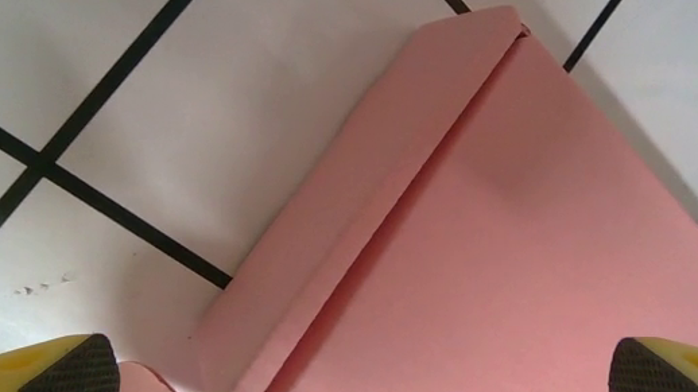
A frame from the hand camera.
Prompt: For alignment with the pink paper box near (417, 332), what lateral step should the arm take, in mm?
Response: Maybe 11 millimeters to the right.

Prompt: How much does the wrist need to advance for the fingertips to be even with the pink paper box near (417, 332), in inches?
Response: Approx. 0.6 inches.

